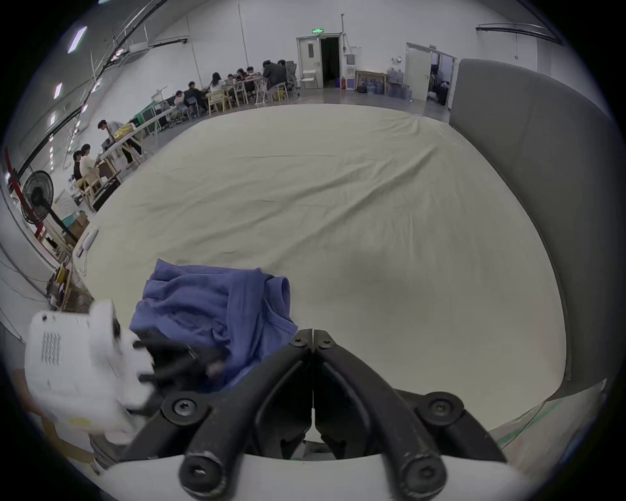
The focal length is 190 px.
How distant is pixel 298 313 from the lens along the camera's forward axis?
0.243 m

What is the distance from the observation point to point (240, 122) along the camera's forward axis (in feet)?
2.868

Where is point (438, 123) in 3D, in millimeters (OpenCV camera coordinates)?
(772, -787, 790)

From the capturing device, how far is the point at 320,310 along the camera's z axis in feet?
0.802

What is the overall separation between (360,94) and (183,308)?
20.040 ft

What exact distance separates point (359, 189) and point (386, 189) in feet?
0.205

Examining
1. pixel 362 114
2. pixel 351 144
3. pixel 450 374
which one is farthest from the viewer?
pixel 362 114

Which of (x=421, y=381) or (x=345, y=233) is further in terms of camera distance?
(x=345, y=233)

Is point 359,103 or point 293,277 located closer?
point 293,277

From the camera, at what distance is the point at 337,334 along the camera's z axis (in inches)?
8.81

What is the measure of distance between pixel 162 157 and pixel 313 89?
21.094 ft

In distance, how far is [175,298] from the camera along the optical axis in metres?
0.208

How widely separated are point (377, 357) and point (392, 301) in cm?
8.2

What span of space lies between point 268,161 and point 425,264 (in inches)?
18.91

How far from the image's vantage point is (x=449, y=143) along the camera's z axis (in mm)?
580

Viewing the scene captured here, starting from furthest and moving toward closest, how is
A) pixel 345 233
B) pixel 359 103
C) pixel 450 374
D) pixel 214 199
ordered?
pixel 359 103 > pixel 214 199 > pixel 345 233 > pixel 450 374

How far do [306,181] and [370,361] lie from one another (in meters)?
0.380

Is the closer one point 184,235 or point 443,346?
point 443,346

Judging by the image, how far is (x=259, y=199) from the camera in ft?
1.278

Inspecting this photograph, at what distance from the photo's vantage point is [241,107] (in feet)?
12.181

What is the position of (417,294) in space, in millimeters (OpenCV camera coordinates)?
(156, 65, 243)

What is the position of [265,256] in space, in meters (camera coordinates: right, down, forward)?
(-0.078, 0.009, 0.300)

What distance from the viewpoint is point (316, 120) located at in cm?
72.7
